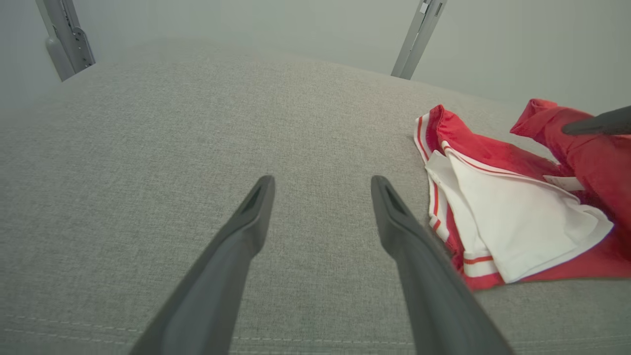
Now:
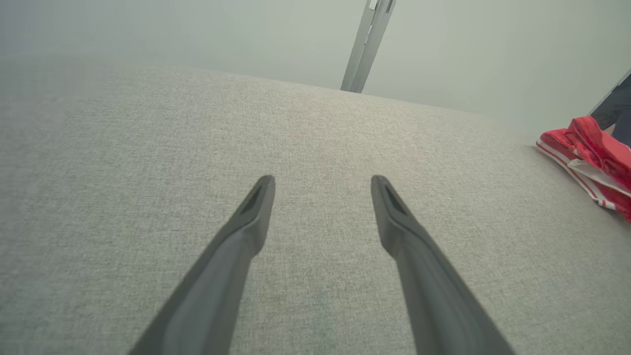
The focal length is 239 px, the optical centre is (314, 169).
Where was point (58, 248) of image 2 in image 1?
[236, 125]
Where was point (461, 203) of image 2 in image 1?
hidden
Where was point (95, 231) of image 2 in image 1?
[254, 122]
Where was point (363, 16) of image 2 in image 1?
[414, 18]
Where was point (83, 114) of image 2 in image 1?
[226, 68]
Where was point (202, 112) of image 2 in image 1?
[297, 75]
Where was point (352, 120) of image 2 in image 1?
[402, 91]
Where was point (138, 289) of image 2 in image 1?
[282, 148]
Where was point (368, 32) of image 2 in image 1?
[418, 32]
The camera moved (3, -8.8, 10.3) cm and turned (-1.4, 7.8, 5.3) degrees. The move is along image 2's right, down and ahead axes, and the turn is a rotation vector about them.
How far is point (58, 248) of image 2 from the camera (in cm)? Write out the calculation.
Match in image 1: (236, 125)
Lens distortion: too large to triangulate
Depth by eye ≈ 12.9 cm
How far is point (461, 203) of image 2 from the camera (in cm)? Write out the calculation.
Match in image 1: hidden, so can't triangulate
Depth by eye ≈ 23.4 cm
